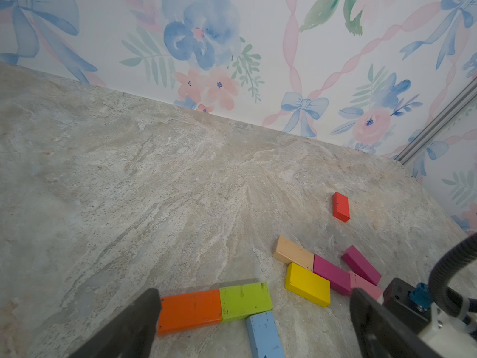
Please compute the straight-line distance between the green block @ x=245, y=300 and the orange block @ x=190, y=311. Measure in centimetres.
~6 cm

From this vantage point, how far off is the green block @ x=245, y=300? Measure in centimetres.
~22 cm

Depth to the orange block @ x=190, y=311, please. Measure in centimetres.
~20 cm

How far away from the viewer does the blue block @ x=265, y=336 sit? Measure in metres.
~0.21 m

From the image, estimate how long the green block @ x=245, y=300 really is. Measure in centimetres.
~6 cm

